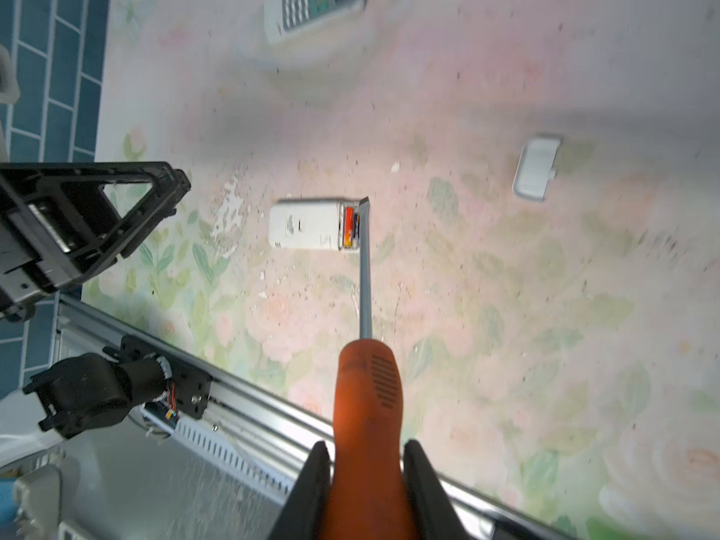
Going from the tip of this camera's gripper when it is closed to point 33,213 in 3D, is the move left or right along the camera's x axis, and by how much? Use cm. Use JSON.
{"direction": "left", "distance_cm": 15.9}

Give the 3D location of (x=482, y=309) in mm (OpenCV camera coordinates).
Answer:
(129, 40, 319)

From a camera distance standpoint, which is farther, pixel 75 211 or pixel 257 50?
pixel 257 50

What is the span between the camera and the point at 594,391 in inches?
11.07

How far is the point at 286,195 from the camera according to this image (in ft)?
1.34

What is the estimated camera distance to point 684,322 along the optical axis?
0.847 ft

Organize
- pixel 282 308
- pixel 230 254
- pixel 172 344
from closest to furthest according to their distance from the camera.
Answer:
pixel 282 308 < pixel 230 254 < pixel 172 344

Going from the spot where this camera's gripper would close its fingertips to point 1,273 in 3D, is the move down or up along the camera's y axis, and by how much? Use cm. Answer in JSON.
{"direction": "up", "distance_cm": 5.3}

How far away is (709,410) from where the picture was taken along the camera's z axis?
0.823ft

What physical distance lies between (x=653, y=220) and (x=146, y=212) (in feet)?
1.29

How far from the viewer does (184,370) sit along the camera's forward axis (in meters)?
0.47

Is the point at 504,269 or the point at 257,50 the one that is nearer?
the point at 504,269

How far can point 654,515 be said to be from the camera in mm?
263

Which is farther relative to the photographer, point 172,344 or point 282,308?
point 172,344

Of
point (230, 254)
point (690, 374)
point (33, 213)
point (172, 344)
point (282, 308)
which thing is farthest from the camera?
point (172, 344)

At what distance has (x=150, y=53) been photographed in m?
0.51

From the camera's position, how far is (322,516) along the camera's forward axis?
70 millimetres

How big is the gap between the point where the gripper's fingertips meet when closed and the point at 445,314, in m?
0.26

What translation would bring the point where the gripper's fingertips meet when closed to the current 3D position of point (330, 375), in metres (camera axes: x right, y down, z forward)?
(-0.038, 0.073, 0.293)

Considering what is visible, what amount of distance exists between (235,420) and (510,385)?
0.38 metres

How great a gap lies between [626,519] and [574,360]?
143 millimetres

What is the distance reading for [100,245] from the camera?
0.17m

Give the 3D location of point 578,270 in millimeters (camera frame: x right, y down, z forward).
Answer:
(208, 1, 287)

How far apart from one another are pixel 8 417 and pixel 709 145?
2.328ft

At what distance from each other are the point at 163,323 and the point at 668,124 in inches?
26.19

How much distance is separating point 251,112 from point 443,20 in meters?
0.26

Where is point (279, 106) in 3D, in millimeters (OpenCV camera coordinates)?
(-107, -202, 414)
